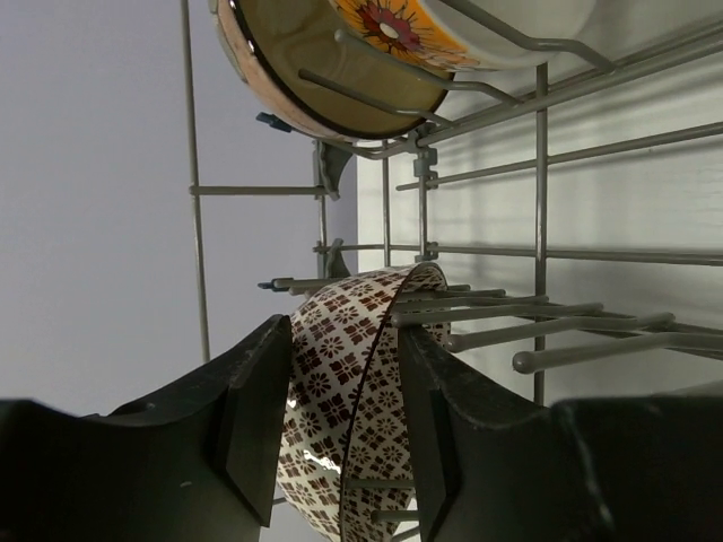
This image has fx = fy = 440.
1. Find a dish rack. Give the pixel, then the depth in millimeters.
(x=541, y=169), 190 millimeters
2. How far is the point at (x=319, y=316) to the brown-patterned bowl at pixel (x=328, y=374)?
~23 millimeters
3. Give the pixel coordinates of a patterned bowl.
(x=339, y=405)
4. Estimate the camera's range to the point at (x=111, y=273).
~377 millimeters
